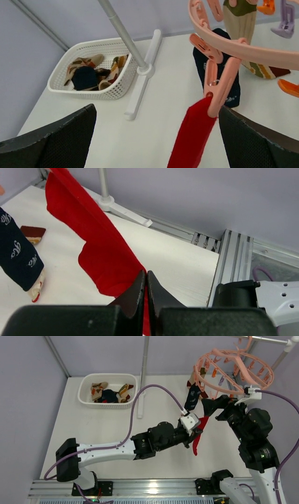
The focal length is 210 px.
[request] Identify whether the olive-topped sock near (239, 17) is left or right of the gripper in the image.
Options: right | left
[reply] right
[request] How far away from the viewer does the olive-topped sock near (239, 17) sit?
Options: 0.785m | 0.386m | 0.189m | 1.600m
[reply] 0.386m
